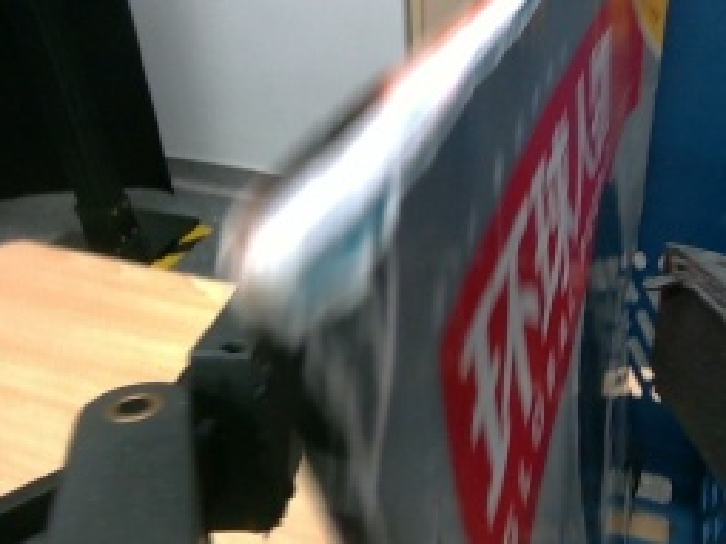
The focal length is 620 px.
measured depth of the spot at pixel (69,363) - 0.44 metres
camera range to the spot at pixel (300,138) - 1.64 metres
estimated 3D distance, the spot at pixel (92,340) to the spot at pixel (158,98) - 1.44 metres
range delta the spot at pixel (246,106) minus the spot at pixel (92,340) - 1.19 metres
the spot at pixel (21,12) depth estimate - 1.32 metres
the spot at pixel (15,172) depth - 1.62 metres
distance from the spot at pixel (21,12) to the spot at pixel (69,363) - 1.17 metres
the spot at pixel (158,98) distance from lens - 1.75 metres
